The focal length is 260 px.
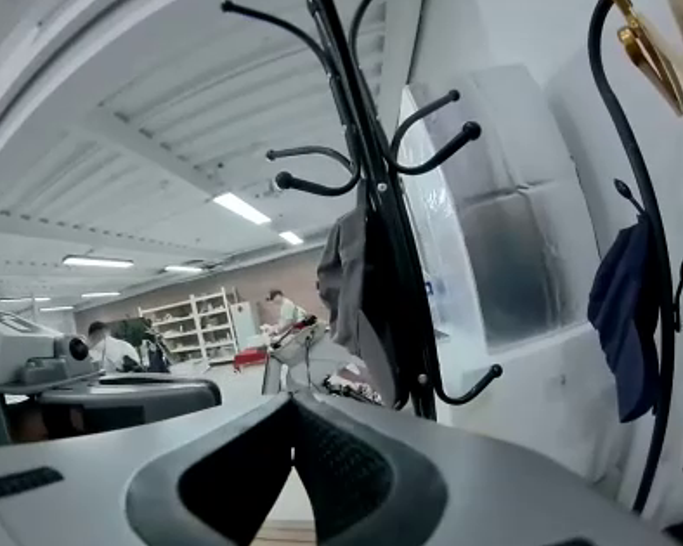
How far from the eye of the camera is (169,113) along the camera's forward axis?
1.389 metres

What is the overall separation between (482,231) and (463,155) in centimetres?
17.8

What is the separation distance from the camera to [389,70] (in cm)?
155.9

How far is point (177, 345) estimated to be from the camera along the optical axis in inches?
147.08

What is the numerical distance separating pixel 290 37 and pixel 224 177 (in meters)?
1.671

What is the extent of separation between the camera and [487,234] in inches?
21.67

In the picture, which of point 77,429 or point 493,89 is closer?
point 77,429

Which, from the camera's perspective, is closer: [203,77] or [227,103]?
[203,77]

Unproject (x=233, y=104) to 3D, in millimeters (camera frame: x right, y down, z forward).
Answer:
(-740, -1211, 1561)

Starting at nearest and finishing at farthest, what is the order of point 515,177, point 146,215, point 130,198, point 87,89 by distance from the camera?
point 515,177
point 87,89
point 130,198
point 146,215

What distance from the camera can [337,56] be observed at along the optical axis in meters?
0.322

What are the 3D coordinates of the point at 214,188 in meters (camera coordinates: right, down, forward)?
(-1.298, -0.885, 2.413)

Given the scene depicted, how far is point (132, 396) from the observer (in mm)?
102

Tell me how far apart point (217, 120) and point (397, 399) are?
2.131m

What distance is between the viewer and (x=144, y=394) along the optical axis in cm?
10.6

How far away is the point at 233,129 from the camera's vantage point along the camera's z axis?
1.829 meters

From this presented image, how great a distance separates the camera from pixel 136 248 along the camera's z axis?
2.993 m

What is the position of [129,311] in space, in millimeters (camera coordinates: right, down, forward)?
(-3831, 738, 3816)

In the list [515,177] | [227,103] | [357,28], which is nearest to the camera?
[357,28]

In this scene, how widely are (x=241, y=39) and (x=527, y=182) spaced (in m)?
1.518

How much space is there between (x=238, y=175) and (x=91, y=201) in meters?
1.637

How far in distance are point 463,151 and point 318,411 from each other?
25.16 inches
